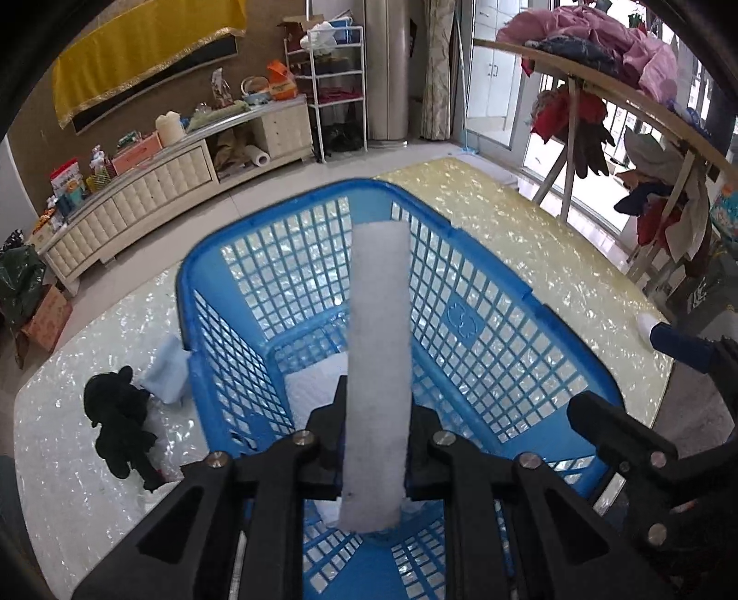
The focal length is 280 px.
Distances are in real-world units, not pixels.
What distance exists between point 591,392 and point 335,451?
97mm

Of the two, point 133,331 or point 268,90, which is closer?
point 133,331

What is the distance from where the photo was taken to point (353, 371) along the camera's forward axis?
0.242 ft

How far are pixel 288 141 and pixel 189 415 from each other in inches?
60.04

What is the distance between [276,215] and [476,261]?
0.14 m

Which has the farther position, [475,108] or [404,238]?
[475,108]

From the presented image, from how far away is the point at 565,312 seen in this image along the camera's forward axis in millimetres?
290

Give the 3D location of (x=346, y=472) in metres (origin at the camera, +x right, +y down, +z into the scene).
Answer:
(-0.007, 0.045, 0.068)

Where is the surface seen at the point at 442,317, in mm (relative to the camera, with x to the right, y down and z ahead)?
(58, 7, 226)

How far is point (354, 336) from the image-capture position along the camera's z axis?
7.6cm

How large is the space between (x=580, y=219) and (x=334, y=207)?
5.387 feet

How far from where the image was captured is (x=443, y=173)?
19.12 inches

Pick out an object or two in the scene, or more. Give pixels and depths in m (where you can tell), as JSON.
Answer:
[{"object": "rack", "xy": [599, 87]}, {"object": "open blue basket", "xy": [507, 332]}, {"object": "pale blue cloth", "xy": [168, 373], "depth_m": 0.231}, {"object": "white foam slab", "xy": [378, 369], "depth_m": 0.073}, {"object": "crumpled black cloth", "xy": [122, 425]}]

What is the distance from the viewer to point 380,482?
0.07 m

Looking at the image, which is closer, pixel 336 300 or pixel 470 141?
pixel 336 300

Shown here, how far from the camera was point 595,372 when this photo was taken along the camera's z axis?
0.369 feet

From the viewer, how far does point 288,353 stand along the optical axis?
0.27 metres

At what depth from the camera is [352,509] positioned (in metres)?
0.07
